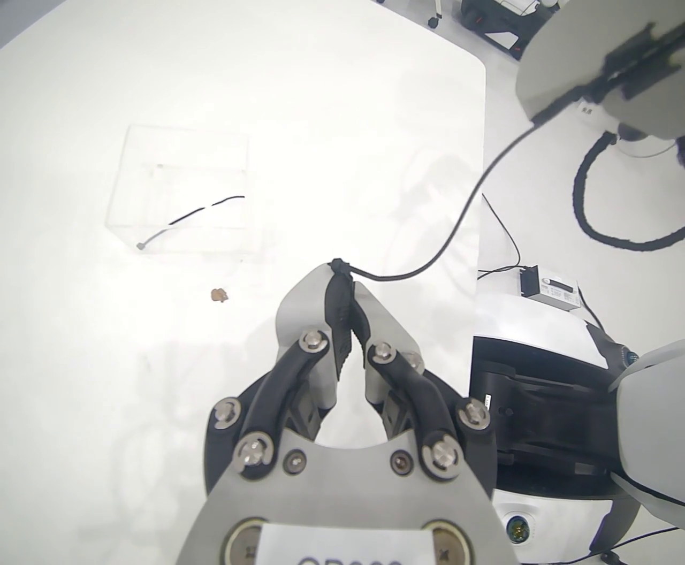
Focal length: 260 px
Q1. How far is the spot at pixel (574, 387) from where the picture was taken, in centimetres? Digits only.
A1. 62.0

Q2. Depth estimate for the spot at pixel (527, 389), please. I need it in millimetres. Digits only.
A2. 627

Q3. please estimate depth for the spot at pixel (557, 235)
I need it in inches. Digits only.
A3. 50.7

